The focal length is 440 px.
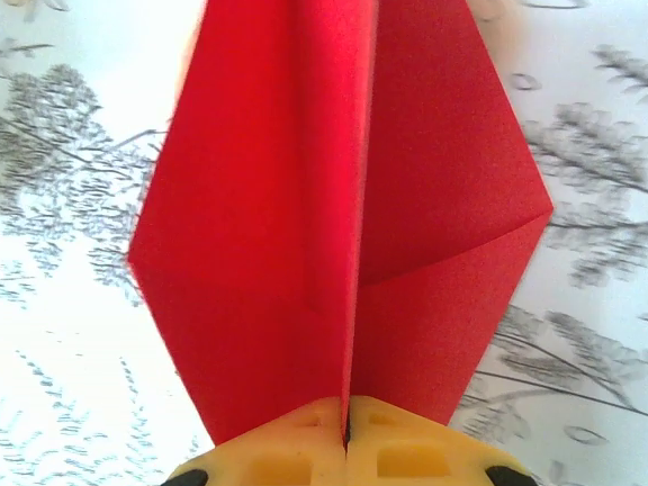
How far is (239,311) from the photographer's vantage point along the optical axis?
8.9 cm

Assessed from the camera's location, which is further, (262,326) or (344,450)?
(262,326)

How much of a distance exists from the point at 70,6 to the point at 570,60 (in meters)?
0.122

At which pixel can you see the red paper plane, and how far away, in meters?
[258,205], 0.087 meters

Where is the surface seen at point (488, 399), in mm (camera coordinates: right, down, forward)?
(35, 33, 91)

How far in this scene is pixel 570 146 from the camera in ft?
0.265

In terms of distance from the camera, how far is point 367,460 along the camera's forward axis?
6.4cm

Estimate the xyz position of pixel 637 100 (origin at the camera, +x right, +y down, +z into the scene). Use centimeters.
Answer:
(5.6, -2.5, 7.6)

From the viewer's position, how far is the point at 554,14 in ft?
0.260

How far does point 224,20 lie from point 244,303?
0.055 meters

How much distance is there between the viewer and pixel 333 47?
0.084 metres

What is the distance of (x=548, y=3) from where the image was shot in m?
0.080

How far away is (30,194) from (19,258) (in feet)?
0.068

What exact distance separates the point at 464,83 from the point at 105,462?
0.143 metres

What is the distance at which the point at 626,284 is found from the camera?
0.080 meters

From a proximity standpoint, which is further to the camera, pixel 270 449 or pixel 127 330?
pixel 127 330

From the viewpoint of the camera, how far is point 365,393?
0.287 ft

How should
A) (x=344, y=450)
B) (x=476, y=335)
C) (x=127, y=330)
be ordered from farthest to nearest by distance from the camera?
1. (x=127, y=330)
2. (x=476, y=335)
3. (x=344, y=450)
